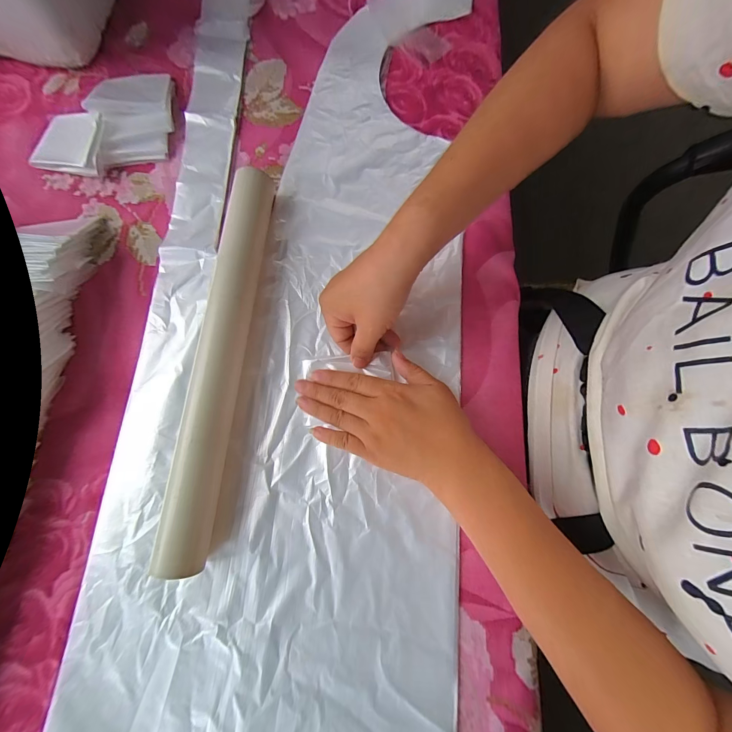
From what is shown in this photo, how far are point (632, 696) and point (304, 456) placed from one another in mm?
247

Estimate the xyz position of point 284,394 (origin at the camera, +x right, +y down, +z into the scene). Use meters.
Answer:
(-0.076, 0.026, 0.301)

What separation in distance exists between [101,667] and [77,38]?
62.1cm

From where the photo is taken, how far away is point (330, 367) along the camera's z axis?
301 mm

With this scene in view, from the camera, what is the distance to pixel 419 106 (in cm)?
36.8

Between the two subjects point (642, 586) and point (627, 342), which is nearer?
point (627, 342)

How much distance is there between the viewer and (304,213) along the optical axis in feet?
1.112

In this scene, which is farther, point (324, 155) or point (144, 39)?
point (144, 39)

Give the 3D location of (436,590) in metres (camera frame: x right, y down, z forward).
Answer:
(0.058, 0.185, 0.265)

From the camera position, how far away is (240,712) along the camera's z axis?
9.63 inches

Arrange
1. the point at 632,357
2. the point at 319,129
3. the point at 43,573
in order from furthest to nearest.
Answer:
the point at 319,129 > the point at 43,573 > the point at 632,357

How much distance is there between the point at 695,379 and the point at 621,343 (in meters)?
0.056

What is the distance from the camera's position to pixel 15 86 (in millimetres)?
378

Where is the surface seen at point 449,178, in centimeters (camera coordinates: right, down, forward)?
(5.9, -13.3, 22.7)

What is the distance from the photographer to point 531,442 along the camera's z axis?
0.987 ft

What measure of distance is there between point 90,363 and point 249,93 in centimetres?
34.4

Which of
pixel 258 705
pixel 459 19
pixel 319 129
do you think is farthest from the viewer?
pixel 459 19

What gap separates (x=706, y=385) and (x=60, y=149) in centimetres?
58.0

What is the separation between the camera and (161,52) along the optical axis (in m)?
0.383

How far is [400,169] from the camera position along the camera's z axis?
349mm

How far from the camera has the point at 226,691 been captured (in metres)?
0.249

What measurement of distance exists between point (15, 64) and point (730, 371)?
0.731m

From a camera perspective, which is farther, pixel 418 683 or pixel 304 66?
pixel 304 66
